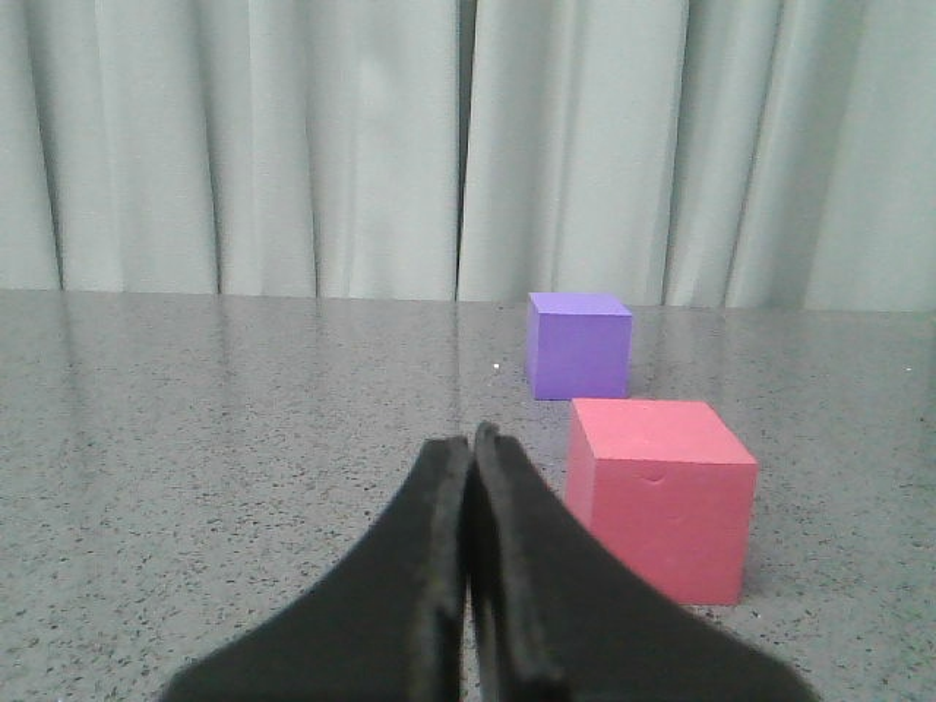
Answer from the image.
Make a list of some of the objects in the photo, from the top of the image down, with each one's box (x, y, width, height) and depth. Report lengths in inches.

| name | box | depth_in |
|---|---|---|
| white curtain | [0, 0, 936, 310] | 27.5 |
| purple cube | [526, 292, 106, 107] | 18.5 |
| red cube | [566, 398, 192, 206] | 10.6 |

